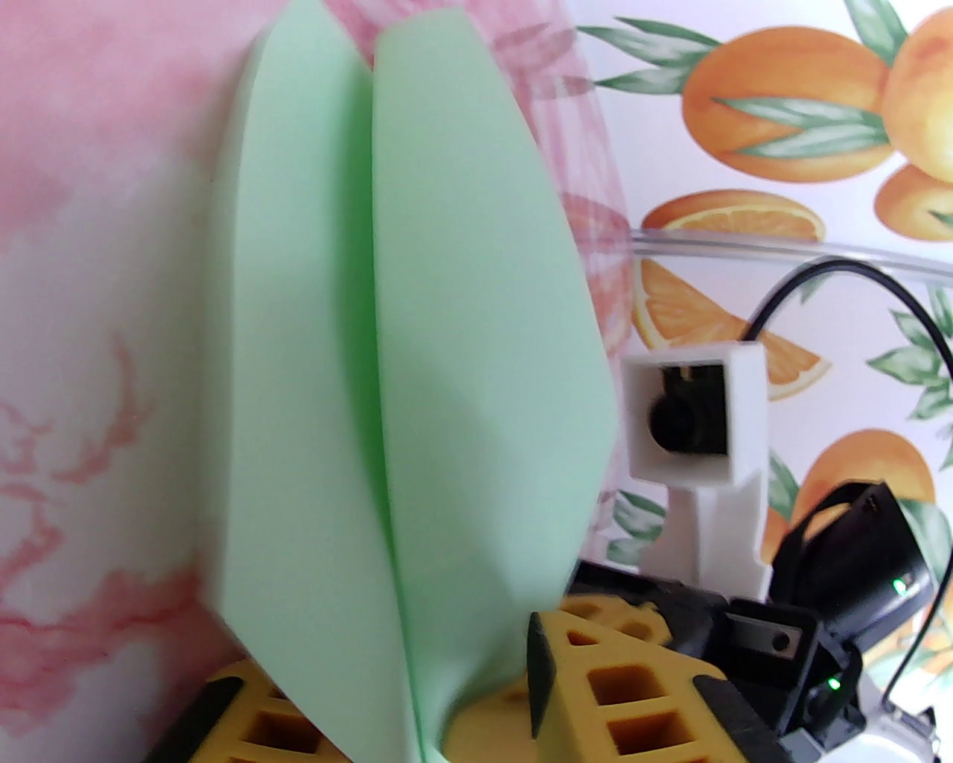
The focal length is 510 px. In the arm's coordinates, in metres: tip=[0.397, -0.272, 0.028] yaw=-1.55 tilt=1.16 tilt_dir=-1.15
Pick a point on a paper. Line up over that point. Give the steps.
Paper: pixel (446, 373)
Where the gripper would land: (346, 592)
Offset right in the picture ~ -0.006 m (as if seen from straight overhead; perspective puts the point's pixel right of the landing spot)
Offset up in the picture ~ 0.048 m
Picture right, in the arm's axes = (cos(yaw), sin(yaw)) = (cos(-1.55), sin(-1.55)) = (0.021, -1.000)
Picture up, in the arm's axes = (-sin(yaw), cos(yaw)) = (1.000, 0.021)
Move = offset right * picture right + offset up * picture up = -0.006 * (0.021, -1.000) + 0.048 * (1.000, 0.021) = (0.048, 0.007) m
Goal = tip + move = (0.397, -0.272) + (0.048, 0.007) = (0.445, -0.265) m
Length of the move = sqrt(0.048**2 + 0.007**2) = 0.049 m
Lined up before the move (within 0.02 m)? 0.049 >= 0.02, so no
